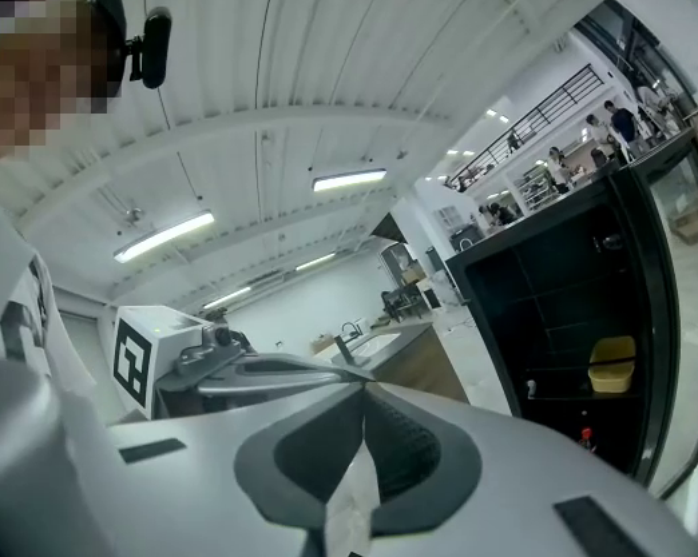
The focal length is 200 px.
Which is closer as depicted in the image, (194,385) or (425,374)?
(194,385)

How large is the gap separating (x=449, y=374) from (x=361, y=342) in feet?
2.357

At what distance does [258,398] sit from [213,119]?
2017 mm

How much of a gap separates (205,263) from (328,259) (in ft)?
9.113

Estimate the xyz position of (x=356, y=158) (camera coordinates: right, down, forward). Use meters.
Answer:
(0.080, -1.699, 2.611)

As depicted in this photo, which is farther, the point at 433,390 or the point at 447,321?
the point at 447,321

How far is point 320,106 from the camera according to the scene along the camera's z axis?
161.7 cm

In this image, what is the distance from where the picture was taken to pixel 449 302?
3.314 metres

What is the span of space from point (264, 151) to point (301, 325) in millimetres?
3662

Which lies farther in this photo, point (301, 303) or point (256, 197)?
point (301, 303)

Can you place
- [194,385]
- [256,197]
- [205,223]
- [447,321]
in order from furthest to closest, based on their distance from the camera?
[447,321]
[256,197]
[205,223]
[194,385]

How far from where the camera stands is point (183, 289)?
346.2cm

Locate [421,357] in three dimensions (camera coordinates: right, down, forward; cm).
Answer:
(38.6, 42.5, 99.6)

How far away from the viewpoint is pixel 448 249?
3360mm

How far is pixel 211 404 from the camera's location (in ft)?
0.412

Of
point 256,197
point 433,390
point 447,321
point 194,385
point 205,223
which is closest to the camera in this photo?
point 194,385

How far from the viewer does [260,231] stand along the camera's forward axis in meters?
3.110

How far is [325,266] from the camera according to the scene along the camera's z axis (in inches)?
200.20

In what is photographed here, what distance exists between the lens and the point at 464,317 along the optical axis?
8.833ft

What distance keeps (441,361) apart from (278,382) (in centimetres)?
114.5

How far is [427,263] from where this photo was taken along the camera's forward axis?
4.006 m

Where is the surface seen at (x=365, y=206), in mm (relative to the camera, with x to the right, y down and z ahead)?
(329, -1490, 4020)

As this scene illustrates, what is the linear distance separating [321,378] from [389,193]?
14.039 ft
